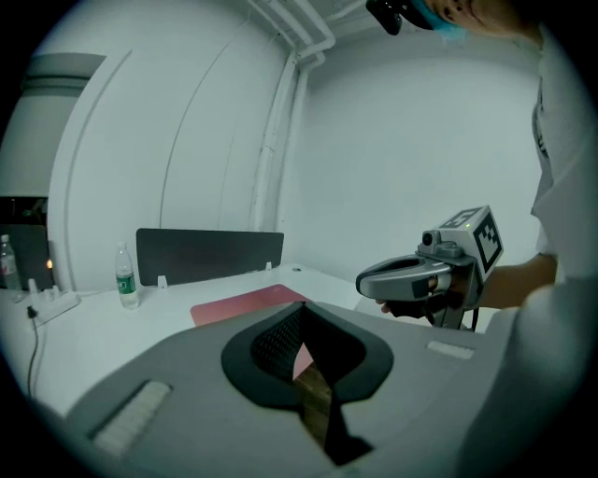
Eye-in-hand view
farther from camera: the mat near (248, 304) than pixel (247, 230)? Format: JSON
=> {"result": false}
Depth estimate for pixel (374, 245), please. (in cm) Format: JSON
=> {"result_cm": 81.1}
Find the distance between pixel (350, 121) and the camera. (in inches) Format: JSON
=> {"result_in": 34.3}
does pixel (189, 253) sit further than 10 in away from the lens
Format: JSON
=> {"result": true}
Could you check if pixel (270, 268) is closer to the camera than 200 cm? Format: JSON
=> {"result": true}
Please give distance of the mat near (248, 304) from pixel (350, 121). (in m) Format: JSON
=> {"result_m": 1.347}
